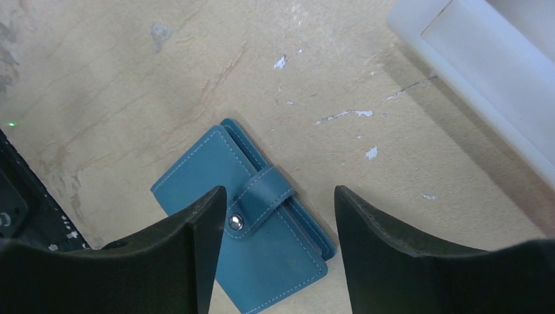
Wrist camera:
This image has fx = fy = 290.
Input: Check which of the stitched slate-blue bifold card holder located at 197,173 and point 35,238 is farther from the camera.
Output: point 35,238
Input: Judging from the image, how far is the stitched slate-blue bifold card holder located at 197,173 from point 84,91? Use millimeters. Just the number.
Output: 122
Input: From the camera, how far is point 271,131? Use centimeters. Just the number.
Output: 17.0
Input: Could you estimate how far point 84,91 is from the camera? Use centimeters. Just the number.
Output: 21.1
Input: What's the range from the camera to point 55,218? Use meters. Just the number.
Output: 0.247
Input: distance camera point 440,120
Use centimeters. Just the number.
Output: 14.0
